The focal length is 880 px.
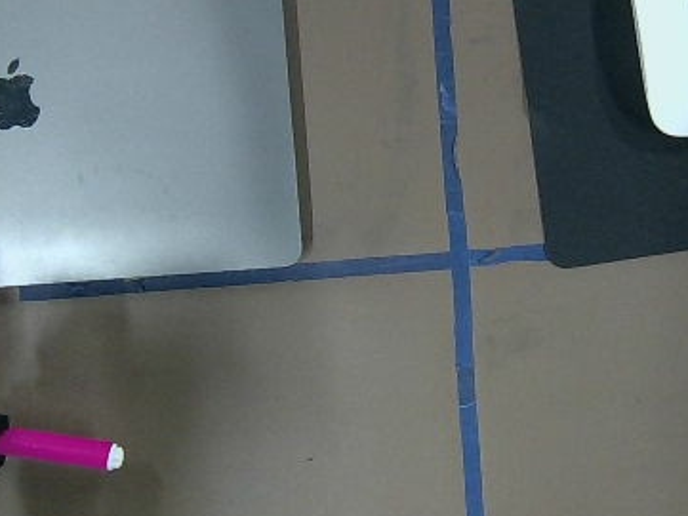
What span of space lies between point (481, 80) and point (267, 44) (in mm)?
119

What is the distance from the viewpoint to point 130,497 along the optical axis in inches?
20.39

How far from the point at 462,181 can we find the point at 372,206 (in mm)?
52

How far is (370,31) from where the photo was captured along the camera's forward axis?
1.603 feet

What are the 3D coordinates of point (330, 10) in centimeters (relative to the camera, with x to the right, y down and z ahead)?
(-0.7, -13.6, 48.9)

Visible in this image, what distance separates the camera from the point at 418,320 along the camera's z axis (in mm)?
502

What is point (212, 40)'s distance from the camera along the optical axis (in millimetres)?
489

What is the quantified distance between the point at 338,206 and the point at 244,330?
89 mm

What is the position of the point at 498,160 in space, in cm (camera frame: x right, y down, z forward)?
(8.7, -5.5, 49.2)

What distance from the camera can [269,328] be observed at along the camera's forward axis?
0.506 metres

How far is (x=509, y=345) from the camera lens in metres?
0.501

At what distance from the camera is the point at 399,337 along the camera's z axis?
1.651 ft

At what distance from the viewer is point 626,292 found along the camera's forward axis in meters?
0.496

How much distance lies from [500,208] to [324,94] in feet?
0.384

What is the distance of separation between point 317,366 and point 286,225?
0.273ft

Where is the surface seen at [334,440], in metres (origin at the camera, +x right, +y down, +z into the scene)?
(-0.005, 0.106, 0.510)

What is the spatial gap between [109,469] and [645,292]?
1.026 ft

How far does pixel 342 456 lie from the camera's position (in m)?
0.511
